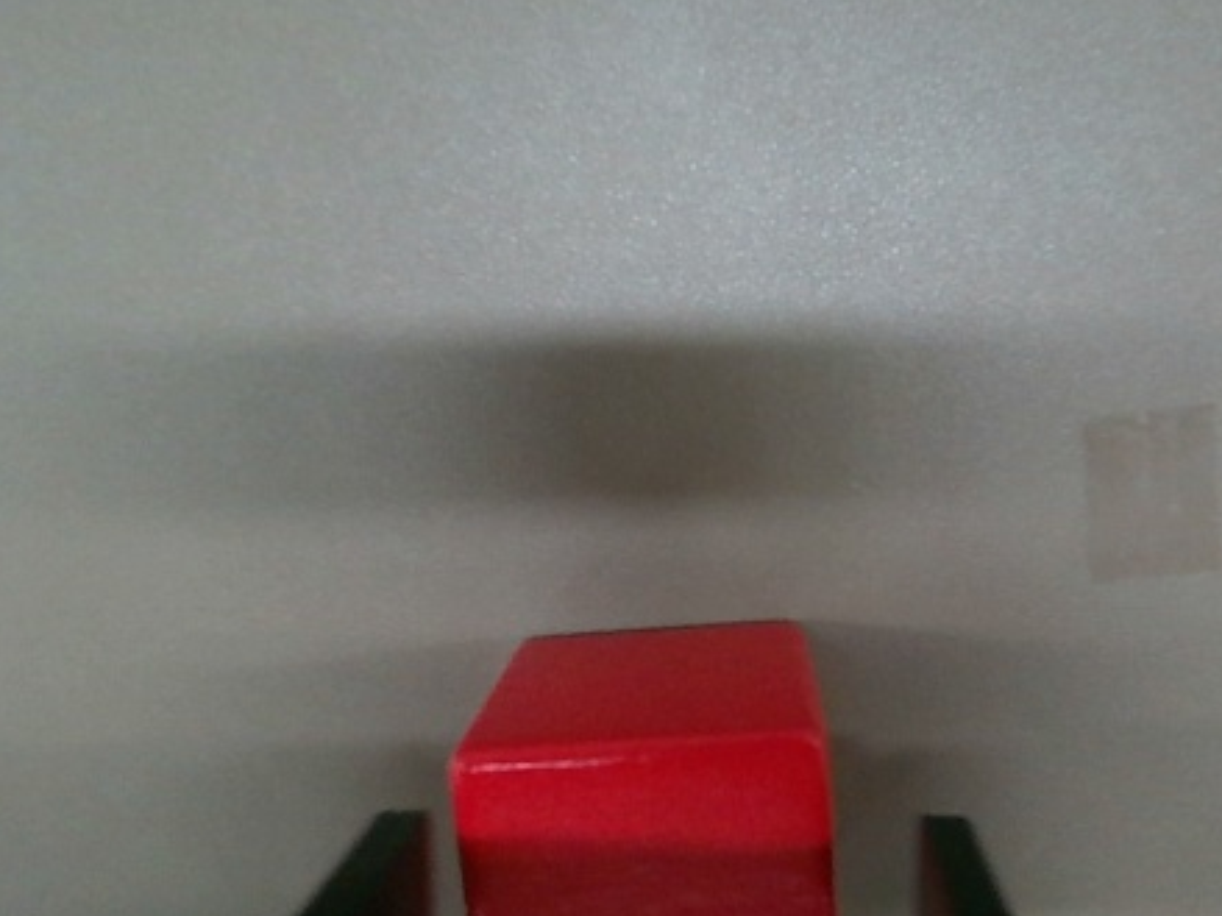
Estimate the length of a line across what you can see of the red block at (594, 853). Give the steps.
Real size ~ 5.0 cm
Endpoints: (462, 862), (832, 839)
Size in the image = sqrt((832 - 462)**2 + (862 - 839)**2) = 371 px
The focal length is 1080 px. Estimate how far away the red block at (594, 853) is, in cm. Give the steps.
Depth = focal length * real size / size in the image = 1080 * 5.0 / 371 = 14.6 cm
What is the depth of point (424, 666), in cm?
19.0
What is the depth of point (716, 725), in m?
0.148
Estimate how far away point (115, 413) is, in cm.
18.1
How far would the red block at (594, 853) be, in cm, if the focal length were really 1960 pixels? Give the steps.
Depth = focal length * real size / size in the image = 1960 * 5.0 / 371 = 26.4 cm
